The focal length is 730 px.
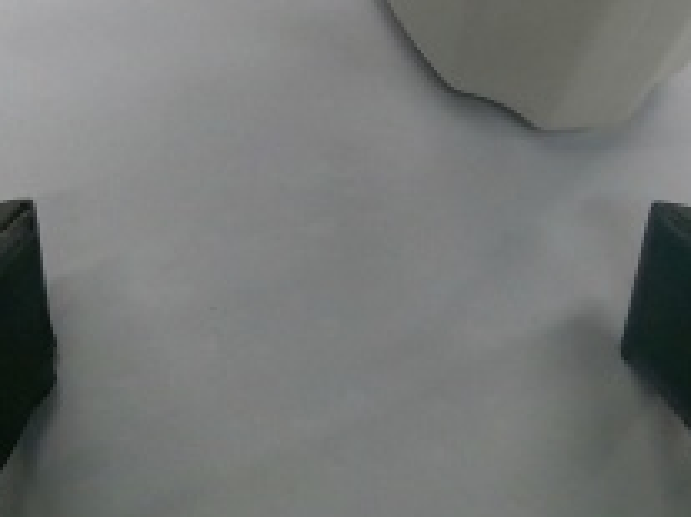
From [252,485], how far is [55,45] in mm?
81

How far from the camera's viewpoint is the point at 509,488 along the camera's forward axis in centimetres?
9.9

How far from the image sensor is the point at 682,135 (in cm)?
12.4

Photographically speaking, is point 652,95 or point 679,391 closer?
point 679,391

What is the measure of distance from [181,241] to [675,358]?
0.07m

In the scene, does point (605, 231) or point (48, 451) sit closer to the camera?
point (48, 451)

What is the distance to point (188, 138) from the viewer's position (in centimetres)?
11.5

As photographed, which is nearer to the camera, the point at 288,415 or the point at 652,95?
the point at 288,415

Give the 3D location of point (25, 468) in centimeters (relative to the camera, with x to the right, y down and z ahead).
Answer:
(-4.3, 2.8, 9.4)

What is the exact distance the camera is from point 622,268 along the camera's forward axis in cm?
11.3

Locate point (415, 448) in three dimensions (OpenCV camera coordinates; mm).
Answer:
(9, 26, 99)

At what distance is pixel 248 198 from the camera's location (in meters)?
0.11

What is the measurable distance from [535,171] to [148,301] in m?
0.06

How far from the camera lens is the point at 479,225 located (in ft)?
0.37

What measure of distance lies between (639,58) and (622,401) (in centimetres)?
4.9

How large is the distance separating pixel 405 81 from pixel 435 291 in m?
0.04

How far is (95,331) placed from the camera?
0.10 m

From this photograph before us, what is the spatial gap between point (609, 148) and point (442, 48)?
32 millimetres

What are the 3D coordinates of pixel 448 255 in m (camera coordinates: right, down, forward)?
(0.015, -0.001, 0.111)

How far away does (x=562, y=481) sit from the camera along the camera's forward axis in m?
0.10

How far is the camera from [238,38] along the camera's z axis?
124mm
